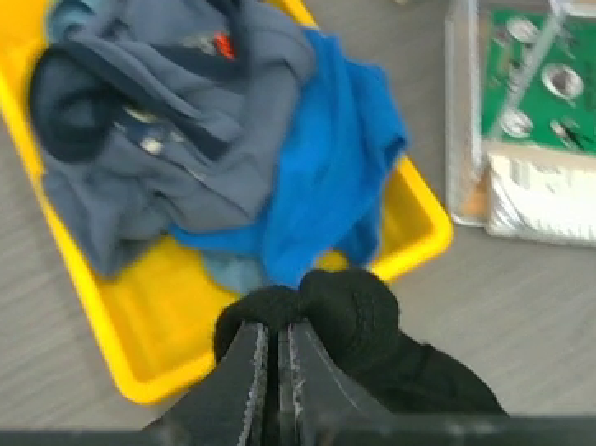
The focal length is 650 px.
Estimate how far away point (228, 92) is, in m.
0.427
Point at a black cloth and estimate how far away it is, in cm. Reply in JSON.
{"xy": [419, 384], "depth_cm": 40.3}
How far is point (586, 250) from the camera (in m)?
0.499
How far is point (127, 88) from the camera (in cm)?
42.1
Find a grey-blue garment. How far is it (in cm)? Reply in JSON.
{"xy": [158, 129], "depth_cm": 42.7}
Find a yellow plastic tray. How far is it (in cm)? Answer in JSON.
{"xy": [152, 318], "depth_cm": 48.6}
